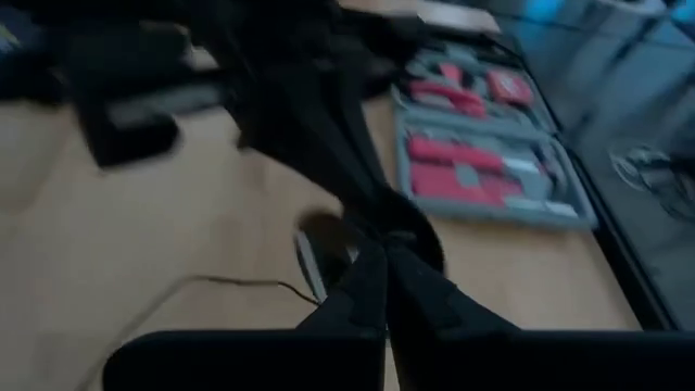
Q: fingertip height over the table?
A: 6.8 inches
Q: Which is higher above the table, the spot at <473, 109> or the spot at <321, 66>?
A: The spot at <321, 66>
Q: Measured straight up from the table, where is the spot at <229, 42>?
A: 6.9 inches
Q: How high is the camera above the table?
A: 10.6 inches
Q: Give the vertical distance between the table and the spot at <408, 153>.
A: 0.8 inches
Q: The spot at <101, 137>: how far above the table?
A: 6.3 inches
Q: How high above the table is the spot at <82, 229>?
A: 0.0 inches
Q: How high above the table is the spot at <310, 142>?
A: 5.9 inches
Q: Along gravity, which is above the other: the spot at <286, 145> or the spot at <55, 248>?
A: The spot at <286, 145>
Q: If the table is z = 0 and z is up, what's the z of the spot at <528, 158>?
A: 0.7 inches
